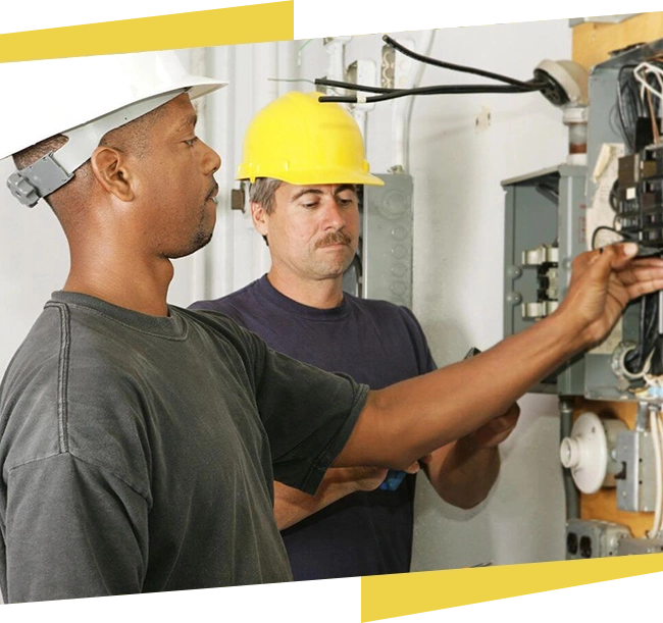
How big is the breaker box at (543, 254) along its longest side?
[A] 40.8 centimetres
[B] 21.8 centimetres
A
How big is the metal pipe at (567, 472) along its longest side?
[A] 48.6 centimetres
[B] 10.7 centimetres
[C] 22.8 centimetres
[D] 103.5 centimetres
C
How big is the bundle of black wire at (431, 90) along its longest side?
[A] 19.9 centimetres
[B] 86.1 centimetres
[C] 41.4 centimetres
C
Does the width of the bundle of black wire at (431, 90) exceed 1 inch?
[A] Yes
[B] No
A
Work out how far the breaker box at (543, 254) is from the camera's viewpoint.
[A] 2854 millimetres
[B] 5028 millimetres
A
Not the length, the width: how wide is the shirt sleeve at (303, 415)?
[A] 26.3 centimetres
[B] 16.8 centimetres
B
